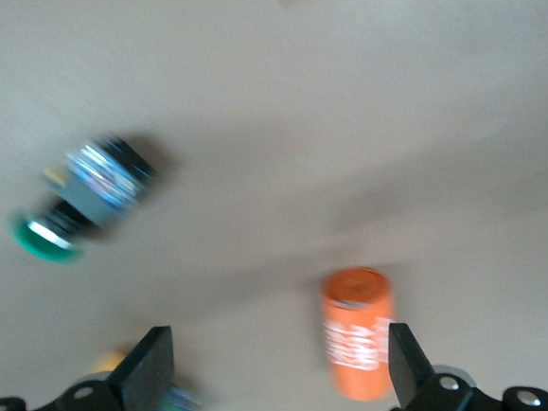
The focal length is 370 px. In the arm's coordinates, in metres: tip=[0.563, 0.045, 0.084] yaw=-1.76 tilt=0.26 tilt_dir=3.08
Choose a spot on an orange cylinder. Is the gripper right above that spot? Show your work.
Orange cylinder: at (356, 294)
Spot straight below the gripper: (285, 237)
Offset right in the image ≈ 0.045 m
Offset up in the image ≈ -0.028 m
Image right, in the arm's axes = (cos(yaw), sin(yaw)) = (cos(-1.76), sin(-1.76)) = (-0.188, -0.982)
Image up, in the arm's axes = (-sin(yaw), cos(yaw)) = (0.982, -0.188)
Move = offset right × image right + offset up × image up = 0.045 × (-0.188, -0.982) + (-0.028) × (0.982, -0.188) = (-0.036, -0.039) m
New position = tip + move = (0.563, 0.045) + (-0.036, -0.039) = (0.527, 0.006) m
Distance to move = √((-0.036)² + (-0.039)²) = 0.053 m
Lined up (within 0.02 m)? 0.053 ≥ 0.02, so no
